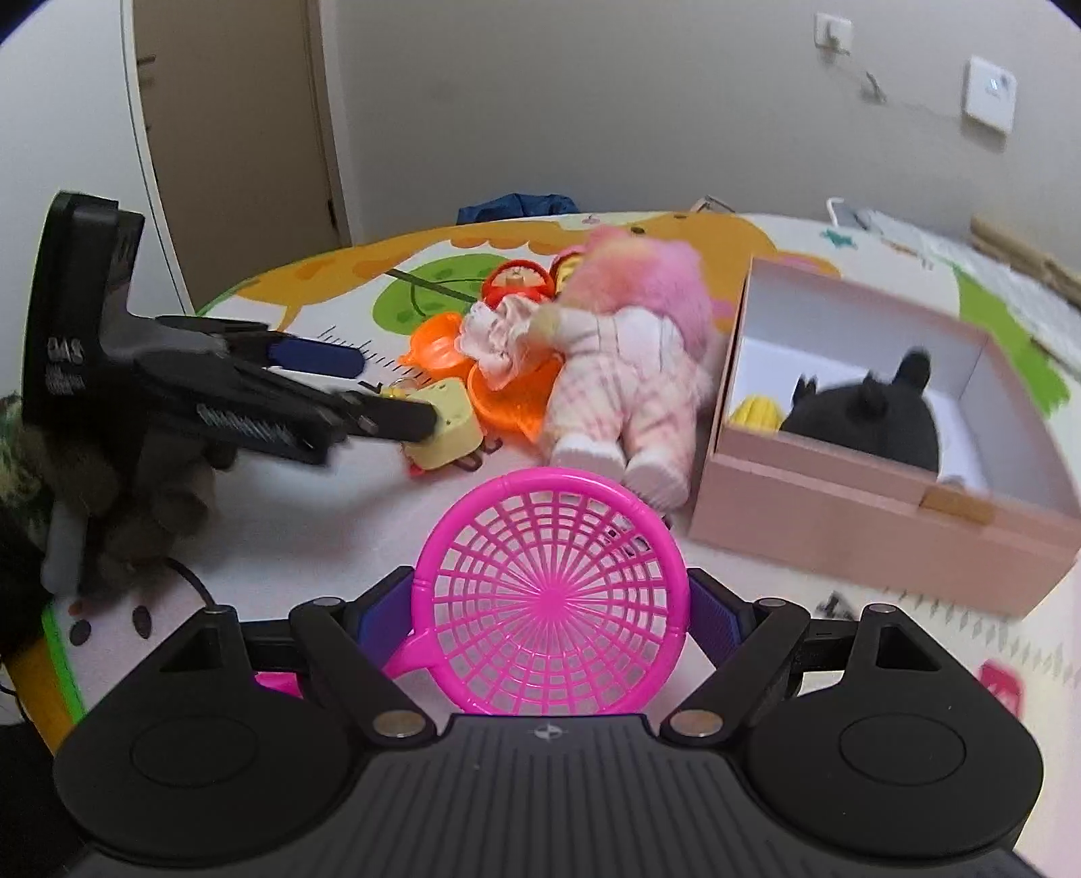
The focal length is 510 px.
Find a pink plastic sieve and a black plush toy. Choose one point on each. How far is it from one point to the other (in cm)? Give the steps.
Pink plastic sieve: at (551, 602), depth ≈ 13.5 cm
Black plush toy: at (872, 419), depth ≈ 17.5 cm
Difference across the image ≈ 14.3 cm
Depth difference = 17.5 - 13.5 = 4.0 cm
Total distance = sqrt(difference across the image^2 + depth difference^2) = sqrt(14.3^2 + 4.0^2) = 14.8 cm
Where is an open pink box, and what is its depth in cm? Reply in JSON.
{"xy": [832, 500], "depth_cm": 17.2}
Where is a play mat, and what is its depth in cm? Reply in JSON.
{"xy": [284, 534], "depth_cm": 22.3}
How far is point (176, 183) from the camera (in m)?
0.875
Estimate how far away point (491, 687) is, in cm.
12.0
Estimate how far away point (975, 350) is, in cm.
25.5
